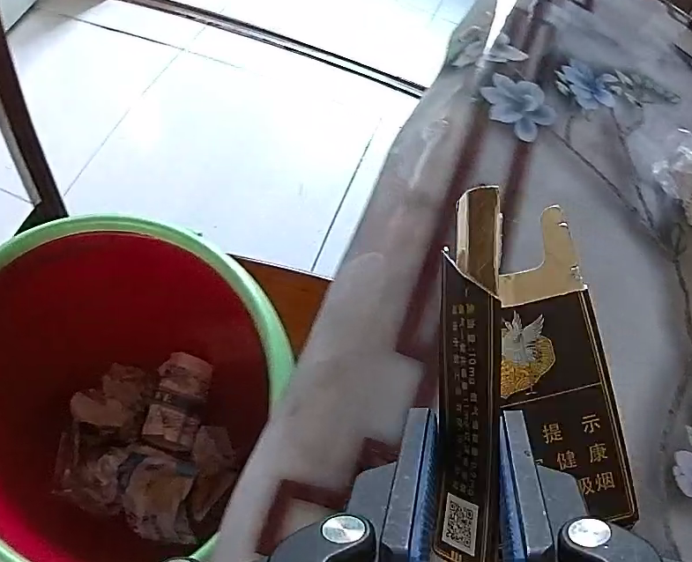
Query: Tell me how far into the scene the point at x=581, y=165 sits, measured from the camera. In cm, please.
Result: about 34.4 centimeters
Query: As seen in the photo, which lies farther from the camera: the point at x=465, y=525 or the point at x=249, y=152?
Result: the point at x=249, y=152
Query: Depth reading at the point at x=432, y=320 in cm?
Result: about 26.4 centimeters
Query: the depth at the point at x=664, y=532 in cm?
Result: about 22.8 centimeters
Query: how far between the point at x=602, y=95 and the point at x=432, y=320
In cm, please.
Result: about 27.2 centimeters
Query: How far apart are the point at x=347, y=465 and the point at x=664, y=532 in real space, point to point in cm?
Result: about 17.2 centimeters
